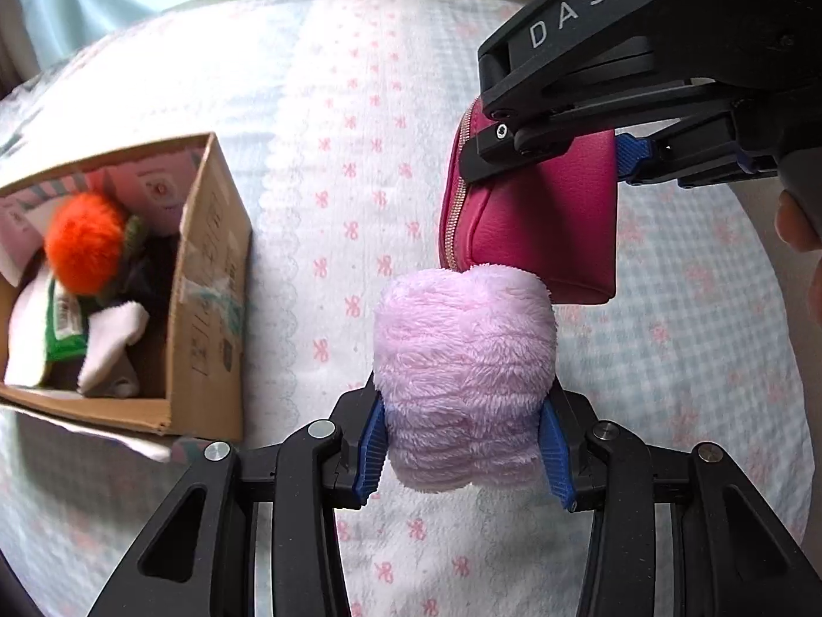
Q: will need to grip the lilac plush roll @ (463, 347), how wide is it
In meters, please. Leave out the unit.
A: 0.048
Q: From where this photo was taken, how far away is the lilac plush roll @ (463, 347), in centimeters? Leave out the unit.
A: 8.7
